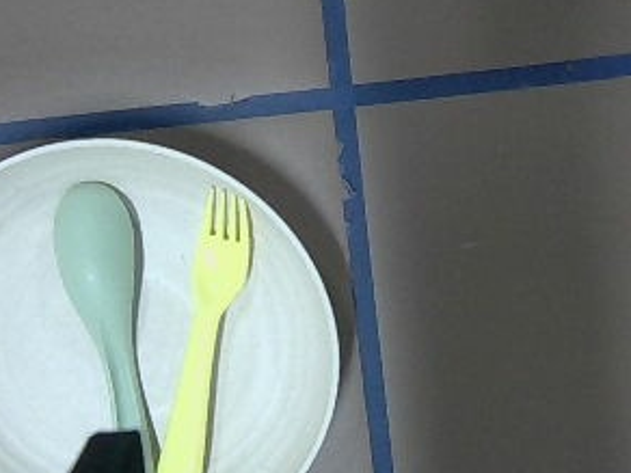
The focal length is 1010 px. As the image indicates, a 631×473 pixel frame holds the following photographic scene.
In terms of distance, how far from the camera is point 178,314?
0.468 meters

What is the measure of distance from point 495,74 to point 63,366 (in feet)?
0.783

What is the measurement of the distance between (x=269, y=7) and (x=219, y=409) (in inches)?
7.29

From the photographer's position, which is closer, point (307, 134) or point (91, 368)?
point (307, 134)

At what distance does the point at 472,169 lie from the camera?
1.460 feet

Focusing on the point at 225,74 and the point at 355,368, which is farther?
the point at 355,368

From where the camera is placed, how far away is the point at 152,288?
46.7cm

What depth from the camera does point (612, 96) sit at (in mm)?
433

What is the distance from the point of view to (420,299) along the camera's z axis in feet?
1.515

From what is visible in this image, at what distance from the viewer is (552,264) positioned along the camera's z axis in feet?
1.488

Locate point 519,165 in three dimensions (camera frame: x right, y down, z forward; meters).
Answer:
(0.091, -0.032, 0.443)

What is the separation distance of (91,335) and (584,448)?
0.770 feet

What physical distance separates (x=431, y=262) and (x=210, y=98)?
4.83 inches

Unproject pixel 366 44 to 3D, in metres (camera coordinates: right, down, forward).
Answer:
(0.022, -0.083, 0.435)

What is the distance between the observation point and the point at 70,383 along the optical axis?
0.481 metres

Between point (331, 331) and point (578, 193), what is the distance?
12.5 cm

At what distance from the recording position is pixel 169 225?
1.500 ft

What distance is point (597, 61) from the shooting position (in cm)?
43.0

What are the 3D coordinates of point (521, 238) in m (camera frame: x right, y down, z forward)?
(0.093, 0.001, 0.451)

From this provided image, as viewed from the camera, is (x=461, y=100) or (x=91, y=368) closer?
(x=461, y=100)

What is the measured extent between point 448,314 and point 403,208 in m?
0.054
